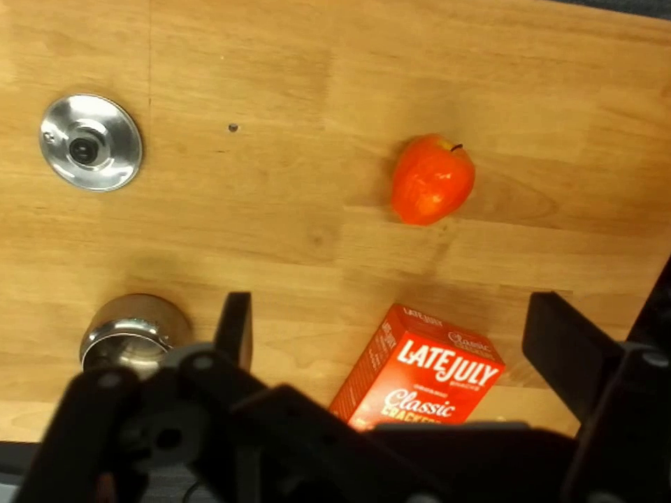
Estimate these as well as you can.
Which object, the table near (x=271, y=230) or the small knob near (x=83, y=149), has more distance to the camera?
The table is the more distant one.
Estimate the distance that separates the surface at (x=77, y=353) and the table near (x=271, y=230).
Roughly 28.2cm in a straight line.
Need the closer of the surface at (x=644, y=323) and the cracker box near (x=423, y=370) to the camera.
The cracker box near (x=423, y=370) is closest.
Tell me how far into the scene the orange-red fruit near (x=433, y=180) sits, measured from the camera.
Around 47.2cm.
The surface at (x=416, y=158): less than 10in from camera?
nope
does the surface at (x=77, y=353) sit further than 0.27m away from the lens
yep
